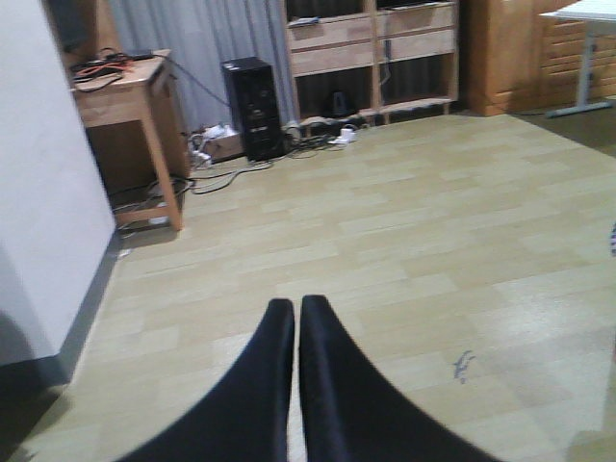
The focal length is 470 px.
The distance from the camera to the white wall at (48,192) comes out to 1.6m.
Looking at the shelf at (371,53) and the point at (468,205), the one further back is the shelf at (371,53).
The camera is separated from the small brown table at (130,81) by 2.0m.
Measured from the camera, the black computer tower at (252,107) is 2.9m away.
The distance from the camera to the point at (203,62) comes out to 3.5m.
